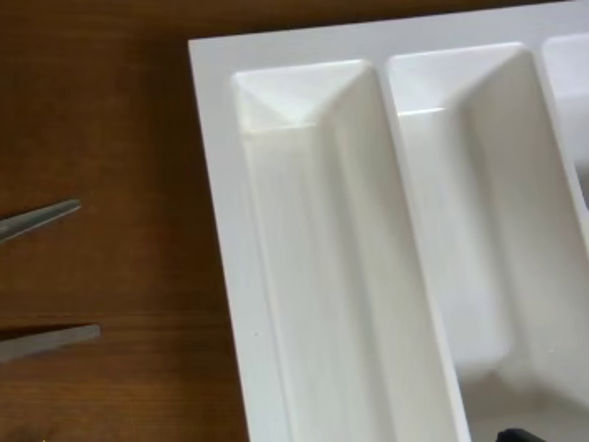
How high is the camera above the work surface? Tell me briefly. The camera is at 11.3 inches.
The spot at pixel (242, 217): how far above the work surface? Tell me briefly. It's 1.9 inches up.
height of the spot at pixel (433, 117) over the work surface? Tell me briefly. It's 0.0 inches up.
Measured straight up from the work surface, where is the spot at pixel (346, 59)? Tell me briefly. It's 1.9 inches up.
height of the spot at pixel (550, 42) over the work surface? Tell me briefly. Its height is 1.9 inches.
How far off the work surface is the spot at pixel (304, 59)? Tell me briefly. Its height is 1.9 inches.
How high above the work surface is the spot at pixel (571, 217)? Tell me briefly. Its height is 1.8 inches.
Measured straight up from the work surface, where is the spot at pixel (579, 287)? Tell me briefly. It's 1.6 inches up.
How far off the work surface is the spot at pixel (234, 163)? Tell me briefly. It's 1.9 inches up.
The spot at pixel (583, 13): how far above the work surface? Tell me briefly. Its height is 2.0 inches.
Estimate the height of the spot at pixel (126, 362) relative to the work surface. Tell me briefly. Its height is 0.0 inches.
